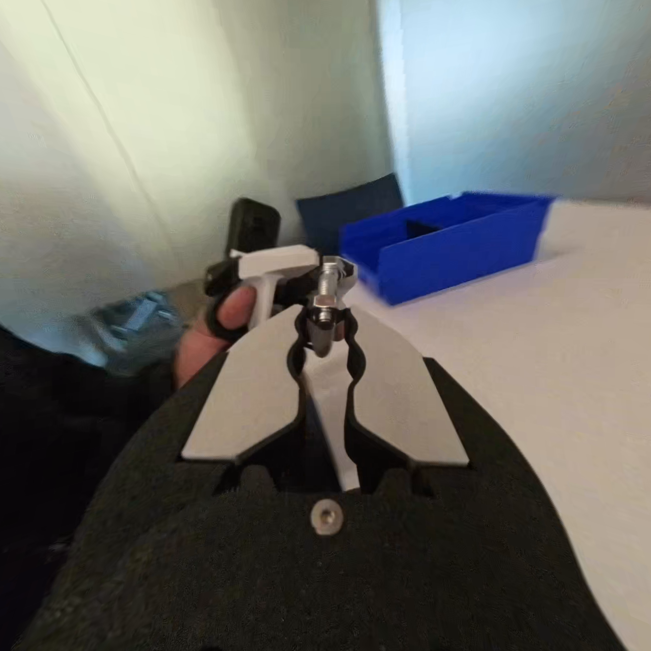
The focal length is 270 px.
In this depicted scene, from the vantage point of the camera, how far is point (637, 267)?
381mm

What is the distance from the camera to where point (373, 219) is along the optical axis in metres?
0.55

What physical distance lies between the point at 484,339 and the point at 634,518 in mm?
190

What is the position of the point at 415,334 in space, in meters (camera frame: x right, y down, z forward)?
(0.121, 0.012, 0.365)

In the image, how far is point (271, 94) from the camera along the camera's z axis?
3.561 ft

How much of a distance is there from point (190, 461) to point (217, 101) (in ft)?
4.48

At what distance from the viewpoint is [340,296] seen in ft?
0.51

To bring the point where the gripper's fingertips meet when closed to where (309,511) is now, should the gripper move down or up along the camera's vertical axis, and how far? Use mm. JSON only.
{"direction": "down", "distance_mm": 45}

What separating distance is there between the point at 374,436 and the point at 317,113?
1.44 meters

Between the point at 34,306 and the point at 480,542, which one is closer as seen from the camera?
the point at 480,542

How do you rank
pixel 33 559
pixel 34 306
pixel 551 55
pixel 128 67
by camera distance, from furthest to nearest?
pixel 34 306, pixel 128 67, pixel 551 55, pixel 33 559

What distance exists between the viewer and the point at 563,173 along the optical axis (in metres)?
0.67

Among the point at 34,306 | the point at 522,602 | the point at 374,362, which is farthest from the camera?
the point at 34,306

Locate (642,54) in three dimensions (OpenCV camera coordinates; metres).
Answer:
(0.570, -0.487, 0.490)

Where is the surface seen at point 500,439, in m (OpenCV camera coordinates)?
(0.042, 0.027, 0.066)

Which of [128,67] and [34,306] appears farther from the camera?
[34,306]

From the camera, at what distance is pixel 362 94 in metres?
1.19

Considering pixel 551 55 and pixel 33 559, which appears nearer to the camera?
pixel 33 559

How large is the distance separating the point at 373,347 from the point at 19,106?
145.3 cm

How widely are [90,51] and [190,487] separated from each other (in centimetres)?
142.1

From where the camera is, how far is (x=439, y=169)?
1.08m

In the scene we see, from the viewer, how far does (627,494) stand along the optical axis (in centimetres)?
17.2

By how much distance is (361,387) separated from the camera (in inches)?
3.12

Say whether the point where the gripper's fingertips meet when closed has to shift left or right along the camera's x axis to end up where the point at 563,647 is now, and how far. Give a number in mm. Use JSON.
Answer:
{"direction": "right", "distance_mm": 32}

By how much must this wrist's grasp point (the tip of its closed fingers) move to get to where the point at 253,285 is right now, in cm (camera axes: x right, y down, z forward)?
(-4.2, -1.3, 1.7)

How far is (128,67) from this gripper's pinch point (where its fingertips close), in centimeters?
133.0

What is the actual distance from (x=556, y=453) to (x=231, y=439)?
0.25m
